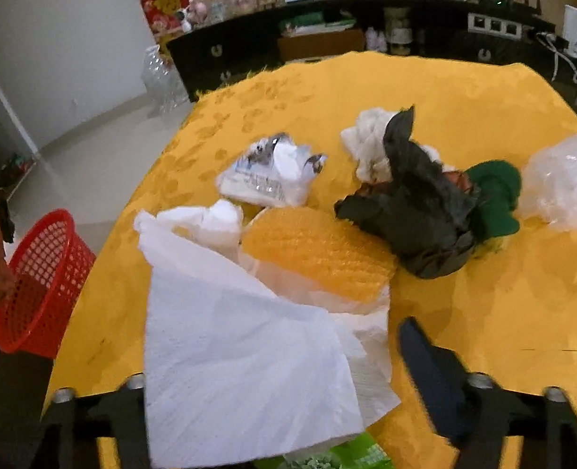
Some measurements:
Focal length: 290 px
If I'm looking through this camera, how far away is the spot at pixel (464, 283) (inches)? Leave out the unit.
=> 5.7
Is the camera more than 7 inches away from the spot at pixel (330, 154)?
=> Yes.
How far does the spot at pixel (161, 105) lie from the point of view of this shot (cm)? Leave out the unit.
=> 157.0
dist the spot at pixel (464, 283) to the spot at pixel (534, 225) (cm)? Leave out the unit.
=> 8.0
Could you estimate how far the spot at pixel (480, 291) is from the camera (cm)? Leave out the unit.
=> 13.9
